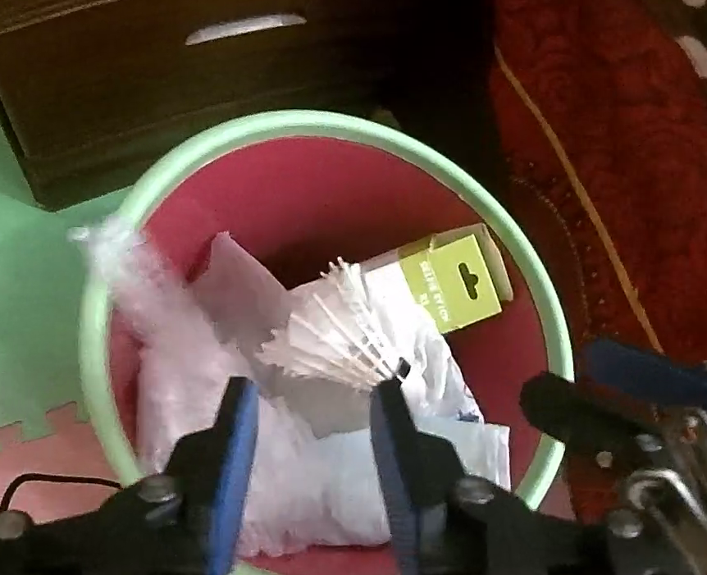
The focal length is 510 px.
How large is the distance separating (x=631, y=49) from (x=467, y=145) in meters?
0.226

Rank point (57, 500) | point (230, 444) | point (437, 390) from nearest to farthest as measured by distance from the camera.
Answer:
1. point (230, 444)
2. point (437, 390)
3. point (57, 500)

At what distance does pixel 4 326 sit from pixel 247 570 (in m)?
0.363

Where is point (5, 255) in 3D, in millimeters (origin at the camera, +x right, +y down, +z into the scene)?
(-344, -28, 412)

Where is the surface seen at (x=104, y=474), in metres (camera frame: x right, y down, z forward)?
(-0.218, 0.171, 0.389)

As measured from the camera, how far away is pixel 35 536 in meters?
0.062

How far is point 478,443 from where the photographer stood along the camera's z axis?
0.774ft

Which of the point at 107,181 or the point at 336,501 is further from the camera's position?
the point at 107,181

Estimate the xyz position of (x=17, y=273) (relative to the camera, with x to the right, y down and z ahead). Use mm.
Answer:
(-327, -10, 413)

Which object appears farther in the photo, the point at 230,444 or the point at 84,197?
the point at 84,197

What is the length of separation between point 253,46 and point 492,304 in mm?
275

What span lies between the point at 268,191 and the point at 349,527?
194 millimetres

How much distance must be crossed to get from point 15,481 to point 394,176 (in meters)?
0.413

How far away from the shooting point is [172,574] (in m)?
0.062

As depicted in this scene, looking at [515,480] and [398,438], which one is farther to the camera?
[515,480]

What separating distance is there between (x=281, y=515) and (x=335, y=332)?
0.321 ft

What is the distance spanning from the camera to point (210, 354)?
0.755 ft

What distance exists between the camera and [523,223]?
0.455m

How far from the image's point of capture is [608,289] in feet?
1.303

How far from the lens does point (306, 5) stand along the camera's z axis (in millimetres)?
350

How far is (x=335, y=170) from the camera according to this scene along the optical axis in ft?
0.946

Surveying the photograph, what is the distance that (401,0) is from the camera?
0.395 m

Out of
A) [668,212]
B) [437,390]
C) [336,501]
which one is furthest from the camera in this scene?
[668,212]
